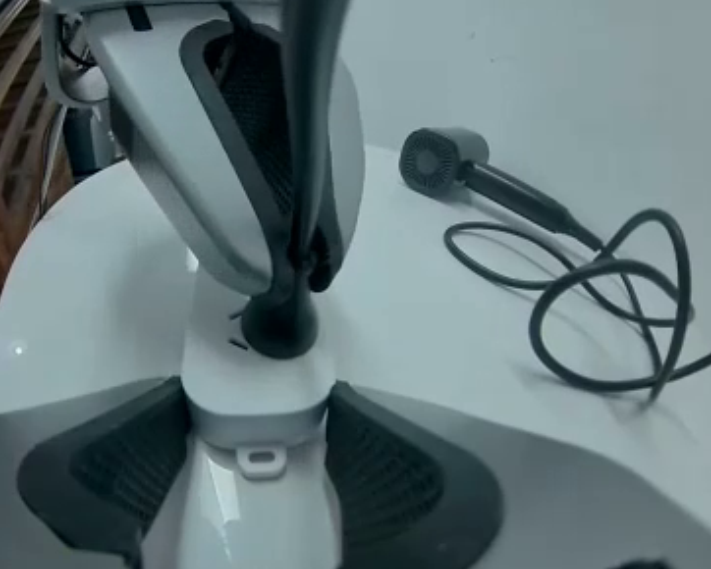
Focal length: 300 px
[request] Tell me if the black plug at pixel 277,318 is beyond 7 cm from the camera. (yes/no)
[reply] Yes.
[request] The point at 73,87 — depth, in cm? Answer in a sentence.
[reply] The point at 73,87 sits 6.5 cm from the camera.
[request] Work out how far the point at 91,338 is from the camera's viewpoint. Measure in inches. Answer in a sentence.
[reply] Looking through the camera, the point at 91,338 is about 4.2 in away.
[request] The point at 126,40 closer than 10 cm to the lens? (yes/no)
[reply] Yes.
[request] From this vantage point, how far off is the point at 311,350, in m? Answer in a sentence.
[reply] In camera coordinates, the point at 311,350 has a depth of 0.102 m.
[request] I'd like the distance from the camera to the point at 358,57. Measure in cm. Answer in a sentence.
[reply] From where the picture was taken, the point at 358,57 is about 70.2 cm away.
